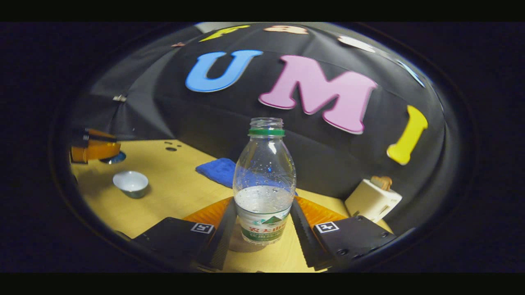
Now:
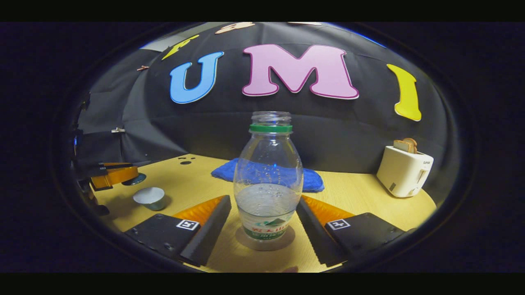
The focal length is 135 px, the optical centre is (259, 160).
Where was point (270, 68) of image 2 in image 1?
[297, 82]
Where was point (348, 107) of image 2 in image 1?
[347, 139]
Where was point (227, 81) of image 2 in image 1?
[249, 83]
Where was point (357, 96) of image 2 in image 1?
[360, 131]
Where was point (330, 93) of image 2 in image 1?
[338, 123]
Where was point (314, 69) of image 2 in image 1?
[337, 95]
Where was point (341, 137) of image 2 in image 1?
[332, 165]
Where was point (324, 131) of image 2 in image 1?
[318, 156]
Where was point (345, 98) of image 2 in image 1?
[349, 131]
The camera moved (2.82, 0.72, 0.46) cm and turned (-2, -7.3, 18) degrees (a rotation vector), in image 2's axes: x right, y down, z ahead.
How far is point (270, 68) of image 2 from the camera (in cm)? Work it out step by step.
Same point in image 1: (297, 82)
Lens distortion: too large to triangulate
Depth ~ 39.5 cm
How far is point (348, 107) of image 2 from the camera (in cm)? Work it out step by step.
Same point in image 1: (347, 139)
Lens distortion: too large to triangulate
Depth ~ 38.1 cm
